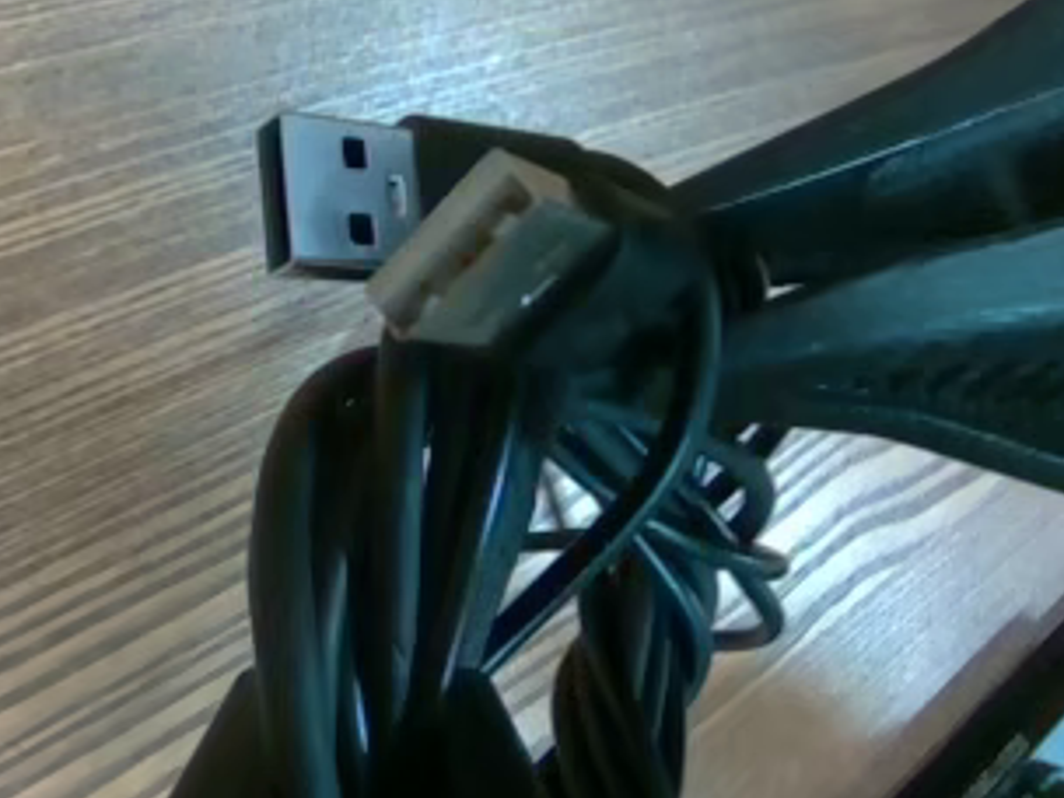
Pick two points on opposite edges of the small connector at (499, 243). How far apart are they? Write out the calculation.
Real span ≈ 2.1 cm
Opposite edges: (403, 336), (565, 180)
Apparent span = √((565 - 403)² + (336 - 180)²) = 225 px
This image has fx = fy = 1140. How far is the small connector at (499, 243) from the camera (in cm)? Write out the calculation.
Depth = focal length × real span / apparent span = 1140 × 2.1 / 225 = 10.6 cm
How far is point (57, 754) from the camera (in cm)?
22.9
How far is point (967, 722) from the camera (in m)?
0.43
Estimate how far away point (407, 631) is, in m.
0.09
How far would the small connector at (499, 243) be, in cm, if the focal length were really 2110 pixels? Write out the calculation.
Depth = focal length × real span / apparent span = 2110 × 2.1 / 225 = 19.7 cm
